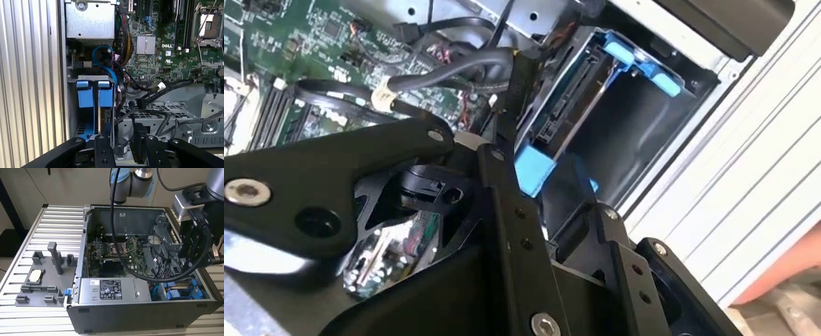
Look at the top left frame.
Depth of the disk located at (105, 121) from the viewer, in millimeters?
221 mm
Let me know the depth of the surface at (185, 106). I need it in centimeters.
35.2 cm
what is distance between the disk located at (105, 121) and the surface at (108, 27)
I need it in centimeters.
13.8 cm
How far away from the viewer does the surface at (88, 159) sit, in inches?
4.0 in
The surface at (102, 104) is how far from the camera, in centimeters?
21.0 cm
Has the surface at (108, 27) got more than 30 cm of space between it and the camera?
no
